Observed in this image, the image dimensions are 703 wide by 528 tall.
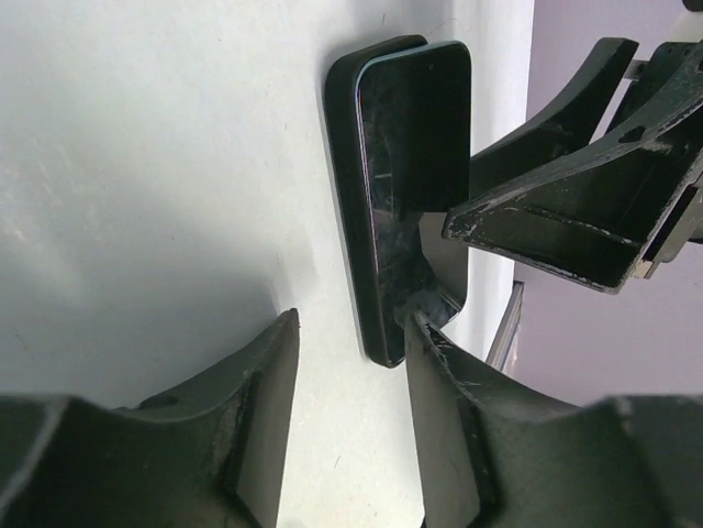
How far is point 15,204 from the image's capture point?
0.08m

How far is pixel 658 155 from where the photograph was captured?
171 millimetres

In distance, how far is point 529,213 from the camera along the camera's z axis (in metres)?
0.19

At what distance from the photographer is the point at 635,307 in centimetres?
65.4

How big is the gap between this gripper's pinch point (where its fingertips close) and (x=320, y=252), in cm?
3.3

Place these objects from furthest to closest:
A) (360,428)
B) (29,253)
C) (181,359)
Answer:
(360,428)
(181,359)
(29,253)

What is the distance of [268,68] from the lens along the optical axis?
12.7 cm

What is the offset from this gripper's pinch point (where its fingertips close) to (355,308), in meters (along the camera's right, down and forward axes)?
(0.002, 0.002, 0.053)

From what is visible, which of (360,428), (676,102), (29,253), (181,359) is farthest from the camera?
(360,428)

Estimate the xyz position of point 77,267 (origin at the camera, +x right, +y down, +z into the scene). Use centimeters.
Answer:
(-5.8, 0.0, 8.9)

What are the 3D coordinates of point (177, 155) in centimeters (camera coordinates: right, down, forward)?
(-4.4, -2.8, 10.5)

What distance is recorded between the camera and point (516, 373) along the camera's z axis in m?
0.84

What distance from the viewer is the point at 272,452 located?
103 mm

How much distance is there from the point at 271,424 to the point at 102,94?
0.08 metres

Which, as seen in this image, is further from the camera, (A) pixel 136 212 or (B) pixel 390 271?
(B) pixel 390 271

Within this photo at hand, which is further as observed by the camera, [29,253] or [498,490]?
[29,253]

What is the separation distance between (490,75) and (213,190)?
0.981 ft

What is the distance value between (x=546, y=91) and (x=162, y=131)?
21.80 inches

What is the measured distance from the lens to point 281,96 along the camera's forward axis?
0.14m

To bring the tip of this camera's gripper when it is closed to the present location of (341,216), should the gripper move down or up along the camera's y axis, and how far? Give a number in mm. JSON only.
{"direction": "up", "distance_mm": 39}

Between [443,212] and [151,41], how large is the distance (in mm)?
157

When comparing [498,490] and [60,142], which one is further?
[60,142]

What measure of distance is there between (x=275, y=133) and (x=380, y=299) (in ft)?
0.30

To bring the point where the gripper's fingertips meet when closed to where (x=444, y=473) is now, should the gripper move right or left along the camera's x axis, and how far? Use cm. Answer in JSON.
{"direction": "right", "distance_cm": 1.9}

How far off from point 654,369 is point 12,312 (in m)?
0.84

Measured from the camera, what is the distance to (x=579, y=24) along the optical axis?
48.6cm

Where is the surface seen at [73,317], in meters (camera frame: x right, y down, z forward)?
(-0.060, 0.011, 0.090)
